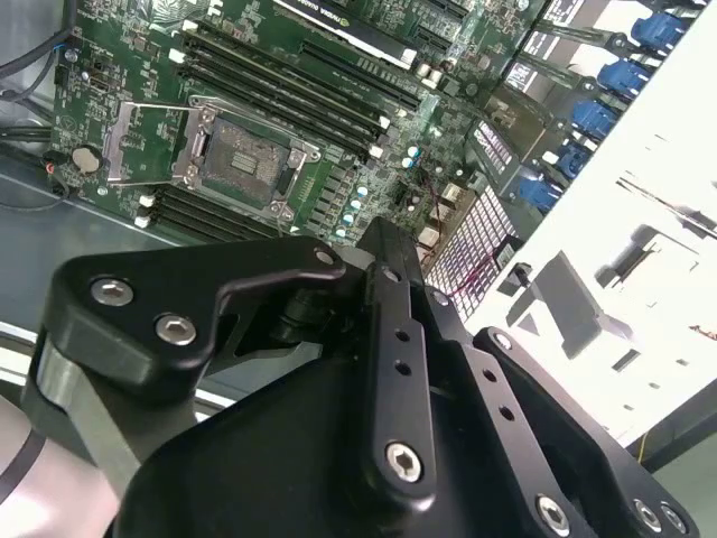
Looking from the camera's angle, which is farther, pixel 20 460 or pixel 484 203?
pixel 20 460

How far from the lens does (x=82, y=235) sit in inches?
13.33

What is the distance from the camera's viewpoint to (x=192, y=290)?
0.271ft

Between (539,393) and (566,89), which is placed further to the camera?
(566,89)

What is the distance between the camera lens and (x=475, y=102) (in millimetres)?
315

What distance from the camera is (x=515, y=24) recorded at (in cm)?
28.9

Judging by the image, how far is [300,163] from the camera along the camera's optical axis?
1.122 feet

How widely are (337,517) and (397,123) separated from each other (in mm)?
302

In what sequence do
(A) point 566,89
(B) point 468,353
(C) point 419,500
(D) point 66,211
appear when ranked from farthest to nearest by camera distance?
(D) point 66,211 > (A) point 566,89 > (B) point 468,353 > (C) point 419,500

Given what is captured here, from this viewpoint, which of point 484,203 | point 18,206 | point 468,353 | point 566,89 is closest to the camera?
point 468,353

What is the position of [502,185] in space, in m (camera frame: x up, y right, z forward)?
(0.043, 0.078, 0.237)

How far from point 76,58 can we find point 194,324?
32.8cm

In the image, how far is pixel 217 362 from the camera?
9.6cm

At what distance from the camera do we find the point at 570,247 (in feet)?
1.270

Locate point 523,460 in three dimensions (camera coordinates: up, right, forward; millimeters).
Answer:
(-33, 28, 74)

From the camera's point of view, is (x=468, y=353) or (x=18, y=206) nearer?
(x=468, y=353)

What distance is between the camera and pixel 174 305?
7.7 centimetres

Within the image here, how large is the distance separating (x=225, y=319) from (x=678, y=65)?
0.185 meters

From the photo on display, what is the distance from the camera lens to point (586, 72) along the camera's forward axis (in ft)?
0.982

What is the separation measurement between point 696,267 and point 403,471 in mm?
429

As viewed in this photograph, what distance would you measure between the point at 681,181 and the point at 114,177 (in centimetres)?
42.9

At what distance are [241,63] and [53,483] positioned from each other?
385 millimetres

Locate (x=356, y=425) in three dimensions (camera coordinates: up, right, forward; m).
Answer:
(-0.026, 0.000, 0.071)
